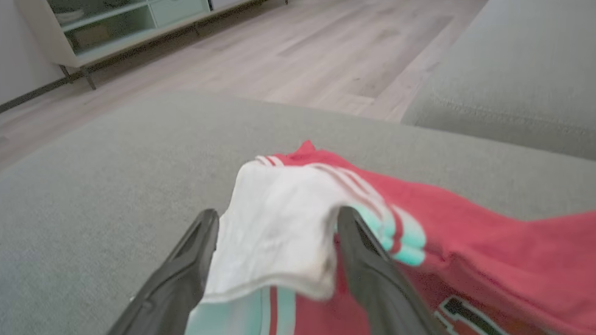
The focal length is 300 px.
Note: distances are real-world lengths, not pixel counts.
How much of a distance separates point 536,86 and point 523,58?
0.268 ft

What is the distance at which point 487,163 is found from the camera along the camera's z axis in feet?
0.905

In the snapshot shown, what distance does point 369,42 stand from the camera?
5.656 ft

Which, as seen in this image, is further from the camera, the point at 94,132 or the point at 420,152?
the point at 94,132

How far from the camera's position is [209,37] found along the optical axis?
220.8cm

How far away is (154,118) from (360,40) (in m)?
1.592

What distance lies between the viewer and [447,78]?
0.498 metres

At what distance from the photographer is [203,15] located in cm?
209.5

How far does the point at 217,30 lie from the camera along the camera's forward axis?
92.69 inches

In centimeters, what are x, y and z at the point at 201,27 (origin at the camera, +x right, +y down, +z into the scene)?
(-79.7, -115.8, 251.5)

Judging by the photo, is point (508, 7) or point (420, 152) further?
point (508, 7)

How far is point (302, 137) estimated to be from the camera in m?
0.336

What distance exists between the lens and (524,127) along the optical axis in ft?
1.335

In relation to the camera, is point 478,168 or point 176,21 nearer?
point 478,168

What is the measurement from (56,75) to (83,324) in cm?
217.5

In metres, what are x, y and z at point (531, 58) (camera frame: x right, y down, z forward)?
(0.345, -0.162, 0.477)

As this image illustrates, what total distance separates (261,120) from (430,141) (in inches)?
7.61
